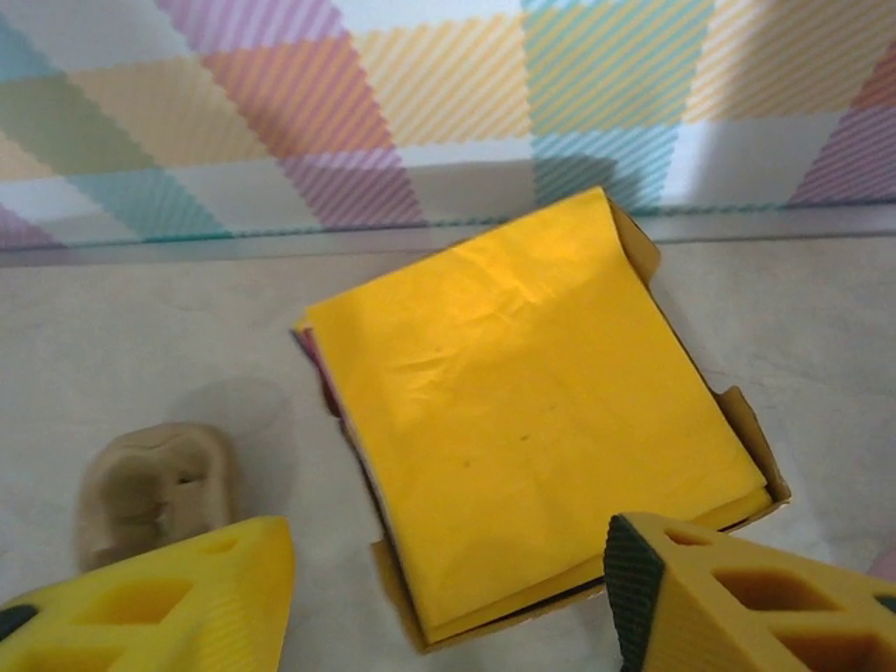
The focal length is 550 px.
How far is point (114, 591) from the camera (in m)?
0.069
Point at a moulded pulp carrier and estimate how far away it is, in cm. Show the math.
Position in the image: (149, 490)
Opposite edges: (75, 513), (234, 460)
Size in pixels = sqrt((234 - 75)^2 + (513 - 460)^2) = 168 px
True size ≈ 11.0 cm
Distance from the camera = focal length * true size / size in pixels = 550 * 11.0 / 168 = 36.0 cm
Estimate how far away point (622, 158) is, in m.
0.356
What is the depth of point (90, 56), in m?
0.300
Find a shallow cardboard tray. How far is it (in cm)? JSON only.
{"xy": [759, 437], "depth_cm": 28.3}
